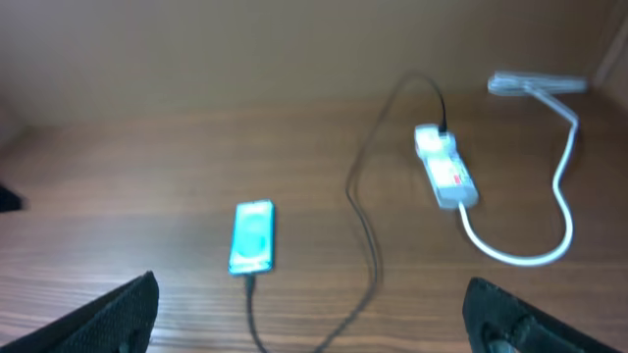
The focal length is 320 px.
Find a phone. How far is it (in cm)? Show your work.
Position in the image: (253, 224)
Edges: (233, 237), (273, 238)
Apparent span = √((273 − 233)² + (238 − 237)²) = 40 px
Physical span ≈ 7.1 cm
Distance = focal length × physical span / apparent span = 320 × 7.1 / 40 = 56.8 cm
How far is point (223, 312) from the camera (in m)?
0.46
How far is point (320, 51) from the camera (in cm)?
77.1
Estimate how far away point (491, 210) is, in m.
0.53
